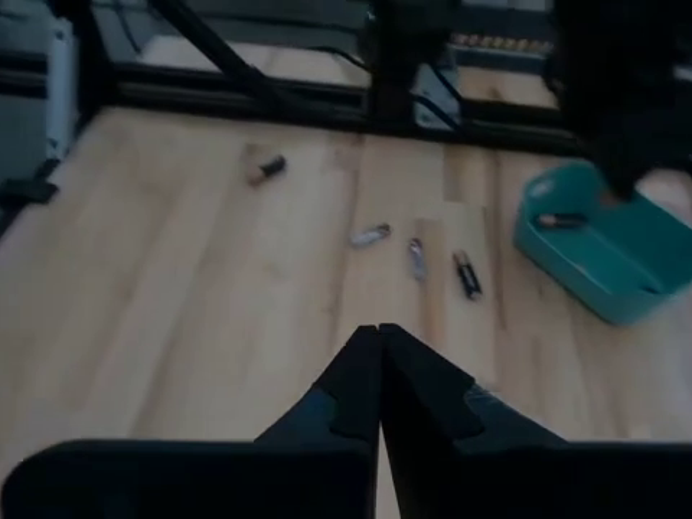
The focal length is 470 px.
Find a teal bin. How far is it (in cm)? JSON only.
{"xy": [626, 260], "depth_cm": 45.6}
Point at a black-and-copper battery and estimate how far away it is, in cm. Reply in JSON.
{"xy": [462, 261], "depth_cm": 44.0}
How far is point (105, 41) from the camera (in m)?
0.549
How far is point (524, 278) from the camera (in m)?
0.443
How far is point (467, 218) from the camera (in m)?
0.491
